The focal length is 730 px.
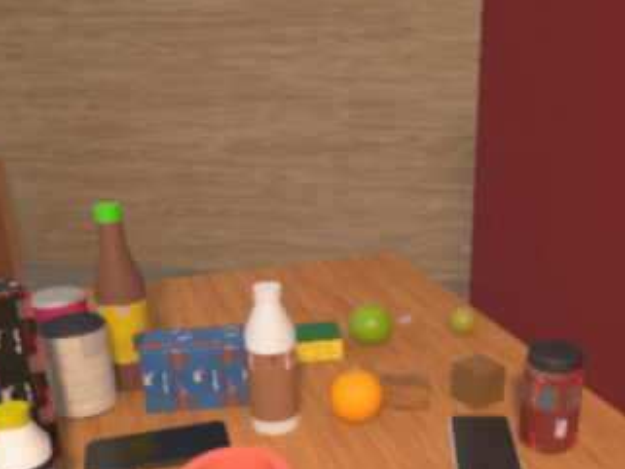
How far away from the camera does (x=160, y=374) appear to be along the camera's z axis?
2.785ft

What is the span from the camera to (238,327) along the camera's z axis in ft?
2.965

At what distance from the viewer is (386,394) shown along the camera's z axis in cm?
83.7

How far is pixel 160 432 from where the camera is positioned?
80.2 centimetres

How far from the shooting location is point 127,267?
2.927 feet

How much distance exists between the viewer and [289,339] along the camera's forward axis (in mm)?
782

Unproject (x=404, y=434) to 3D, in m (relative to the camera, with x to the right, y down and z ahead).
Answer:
(0.101, 0.223, 0.786)

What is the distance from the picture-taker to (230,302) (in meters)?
1.216

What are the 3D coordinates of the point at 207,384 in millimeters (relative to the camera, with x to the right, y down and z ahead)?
(-124, 177, 857)

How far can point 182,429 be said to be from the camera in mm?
808

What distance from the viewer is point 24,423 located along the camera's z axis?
636mm
